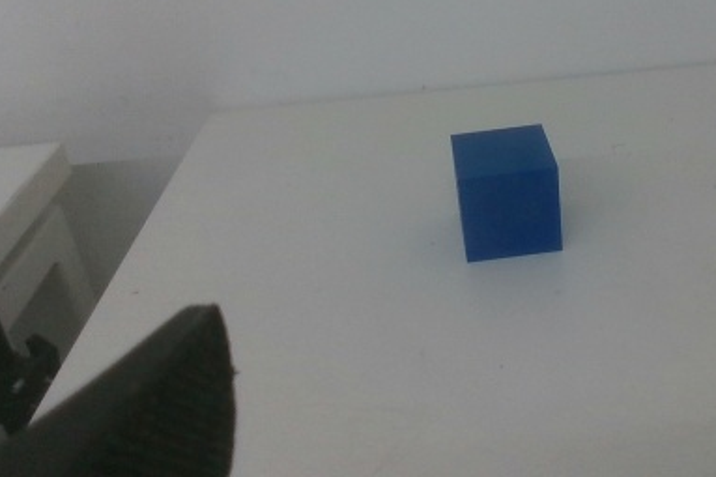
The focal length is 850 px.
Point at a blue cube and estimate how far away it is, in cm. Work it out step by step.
Position in the image: (503, 193)
Edge pixels: (501, 130), (516, 254)
Size in the image = √((516 − 501)² + (254 − 130)²) = 125 px
True size ≈ 6.6 cm
Depth = focal length × true size / size in the image = 850 × 6.6 / 125 = 44.9 cm
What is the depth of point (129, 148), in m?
0.659
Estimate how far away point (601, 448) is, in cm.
32.8
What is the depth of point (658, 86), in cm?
61.3
